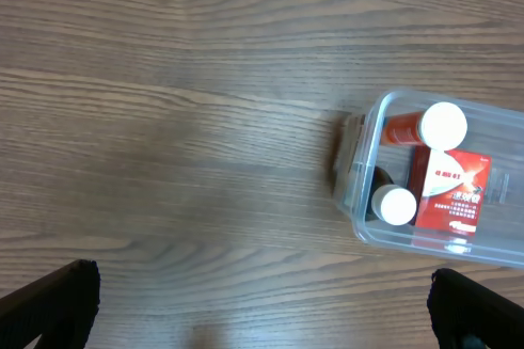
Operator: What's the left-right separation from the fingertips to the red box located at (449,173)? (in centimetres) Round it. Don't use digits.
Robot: right: nineteen centimetres
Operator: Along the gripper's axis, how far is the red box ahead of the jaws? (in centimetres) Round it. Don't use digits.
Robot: twenty-four centimetres
